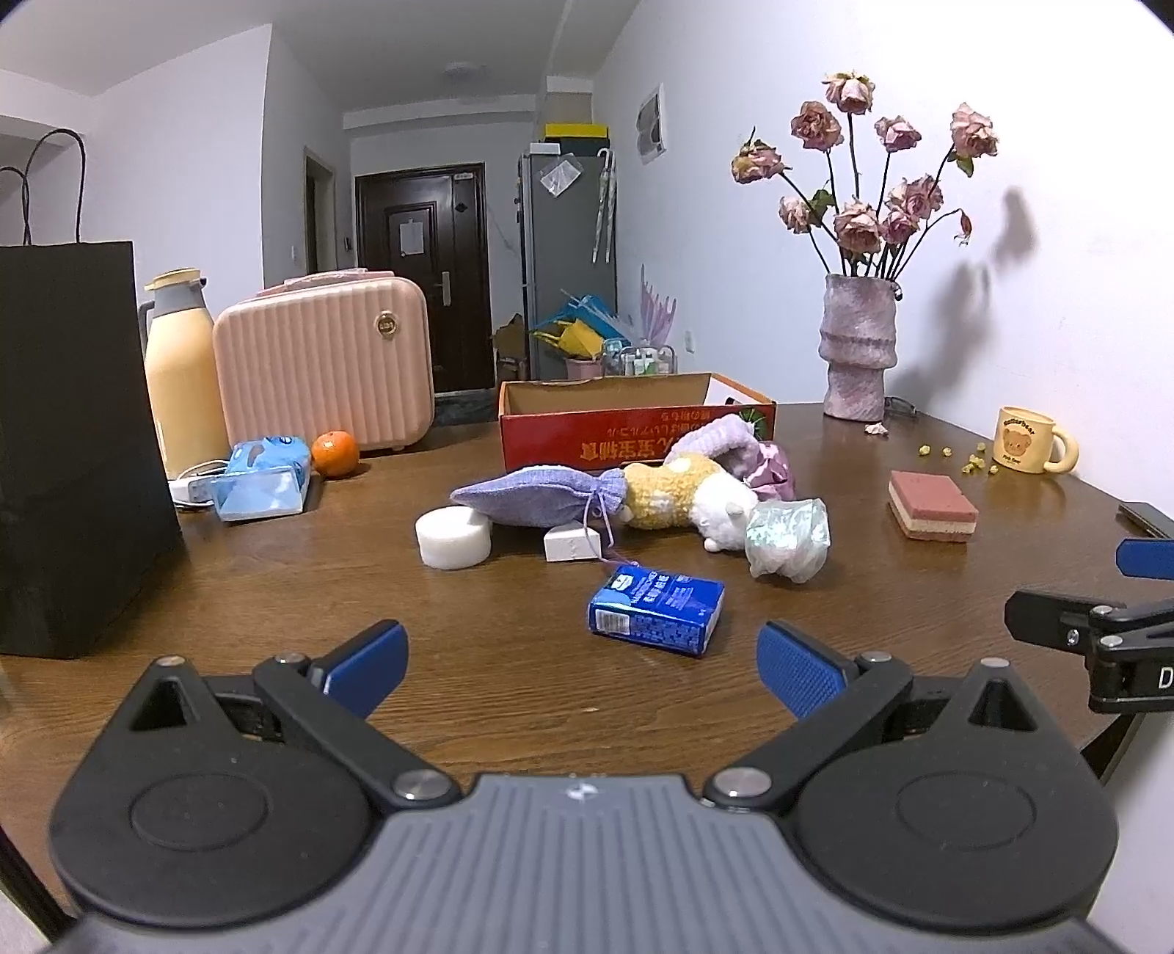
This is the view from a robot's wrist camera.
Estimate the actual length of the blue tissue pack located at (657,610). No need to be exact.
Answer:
8 cm.
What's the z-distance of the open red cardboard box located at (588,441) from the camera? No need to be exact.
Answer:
61 cm.
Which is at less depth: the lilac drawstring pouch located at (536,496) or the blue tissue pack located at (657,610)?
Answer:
The blue tissue pack.
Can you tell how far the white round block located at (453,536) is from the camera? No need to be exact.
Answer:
42 cm.
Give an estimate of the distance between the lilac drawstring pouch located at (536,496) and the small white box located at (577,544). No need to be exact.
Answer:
5 cm.
